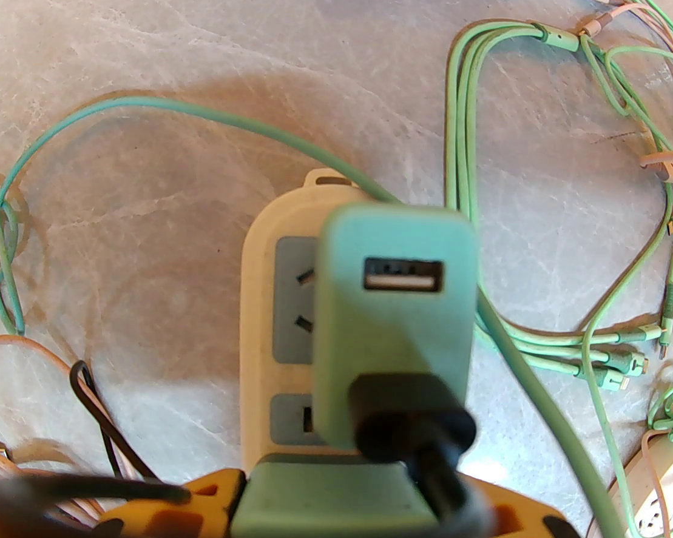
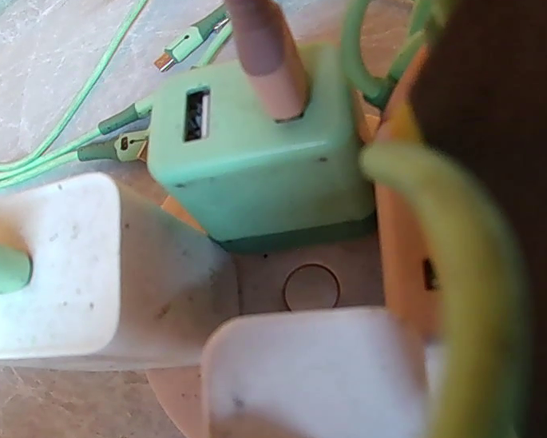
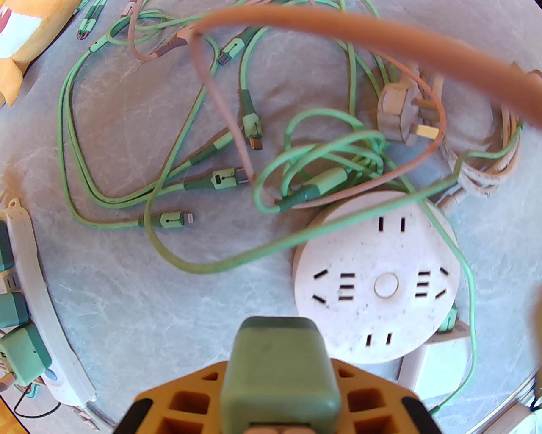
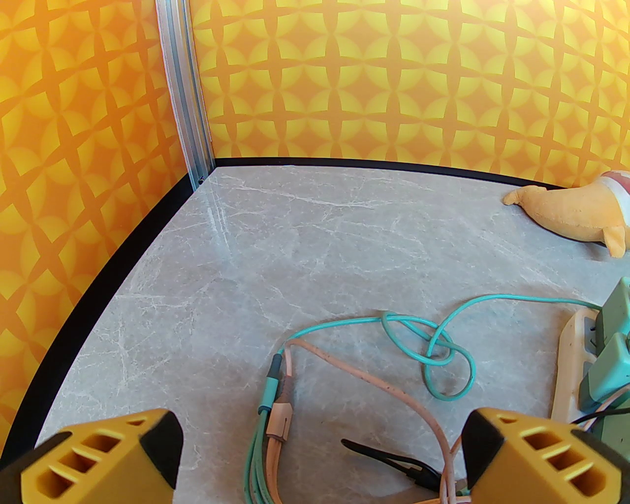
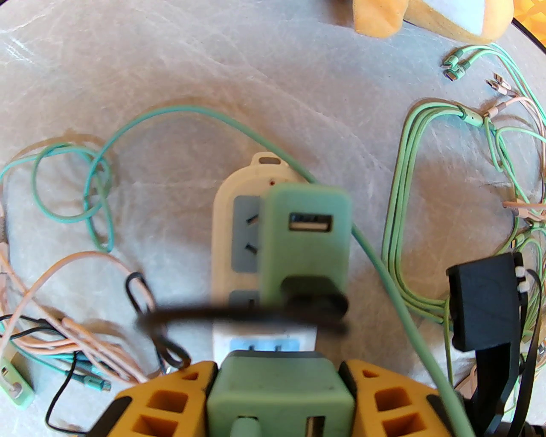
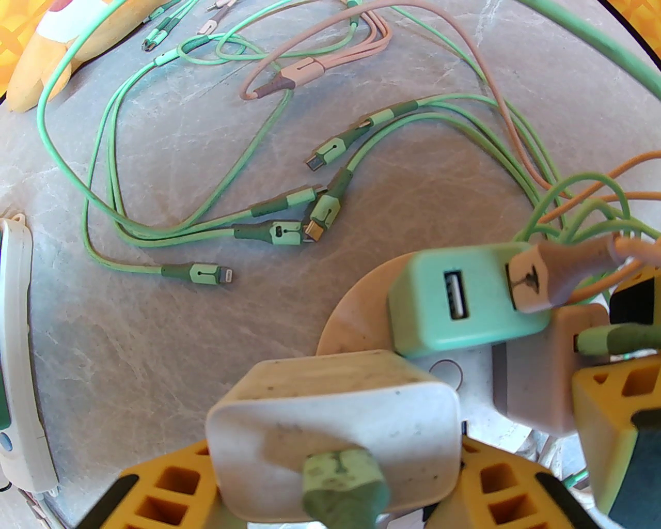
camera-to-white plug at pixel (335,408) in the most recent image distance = 6.3 centimetres.
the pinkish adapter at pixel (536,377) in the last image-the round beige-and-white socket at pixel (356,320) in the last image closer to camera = The pinkish adapter.
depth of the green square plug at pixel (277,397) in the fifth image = 6.4 centimetres.
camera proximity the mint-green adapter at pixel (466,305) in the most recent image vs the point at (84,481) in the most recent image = The mint-green adapter at pixel (466,305) in the most recent image.
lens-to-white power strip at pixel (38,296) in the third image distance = 17.1 centimetres.
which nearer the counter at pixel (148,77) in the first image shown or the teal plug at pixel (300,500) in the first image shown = The teal plug.
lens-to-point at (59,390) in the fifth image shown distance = 14.2 centimetres.
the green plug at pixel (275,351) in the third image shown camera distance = 6.7 centimetres.
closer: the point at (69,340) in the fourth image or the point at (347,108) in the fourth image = The point at (69,340) in the fourth image.
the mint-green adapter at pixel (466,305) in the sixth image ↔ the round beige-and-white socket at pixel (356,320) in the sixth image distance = 5.2 centimetres.
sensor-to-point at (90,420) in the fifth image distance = 4.6 centimetres.
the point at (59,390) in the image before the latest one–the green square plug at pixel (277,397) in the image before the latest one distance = 20.0 centimetres.
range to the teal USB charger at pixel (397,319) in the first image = 6.2 centimetres.
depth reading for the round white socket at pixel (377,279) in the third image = 13.8 centimetres.
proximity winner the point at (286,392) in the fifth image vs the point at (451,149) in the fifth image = The point at (286,392) in the fifth image.
